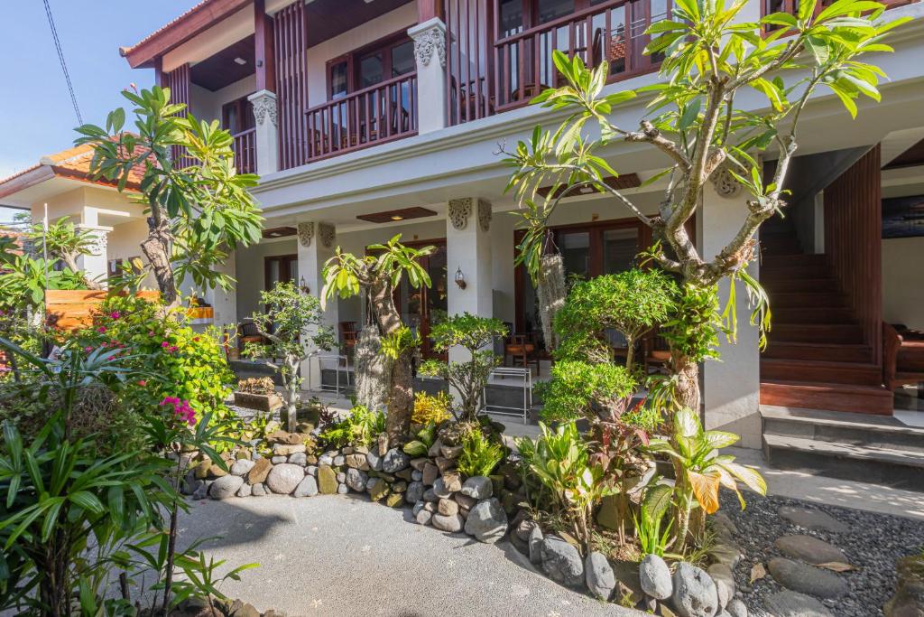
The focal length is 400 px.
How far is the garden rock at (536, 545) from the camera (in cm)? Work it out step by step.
Edge pixels: (537, 525), (534, 564)
Real span ≈ 27.5 cm
Span in the image = √((537 - 534)² + (564 - 525)²) = 39 px
Distance from the camera = focal length · real span / span in the image = 400 · 27.5 / 39 = 282.1 cm
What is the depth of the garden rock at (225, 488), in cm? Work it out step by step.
Edge pixels: (208, 493), (243, 481)
Real span ≈ 36.8 cm
Span in the image = √((243 - 208)² + (493 - 481)²) = 37 px
Distance from the camera = focal length · real span / span in the image = 400 · 36.8 / 37 = 397.8 cm
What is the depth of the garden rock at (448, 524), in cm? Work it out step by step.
Edge pixels: (431, 521), (462, 524)
Real span ≈ 25.7 cm
Span in the image = √((462 - 431)² + (524 - 521)²) = 31 px
Distance from the camera = focal length · real span / span in the image = 400 · 25.7 / 31 = 331.6 cm
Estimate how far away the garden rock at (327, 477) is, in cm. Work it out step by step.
Edge pixels: (326, 465), (326, 495)
Real span ≈ 29.5 cm
Span in the image = 495 - 465 = 30 px
Distance from the camera = focal length · real span / span in the image = 400 · 29.5 / 30 = 393.3 cm
